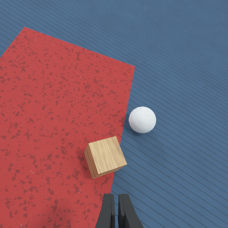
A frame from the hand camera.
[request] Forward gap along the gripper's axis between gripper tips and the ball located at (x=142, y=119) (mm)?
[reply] Around 144mm forward.
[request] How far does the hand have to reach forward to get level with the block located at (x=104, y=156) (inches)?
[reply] Estimated 3.6in.
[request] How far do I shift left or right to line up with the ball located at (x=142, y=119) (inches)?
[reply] It comes to 1.9in right.
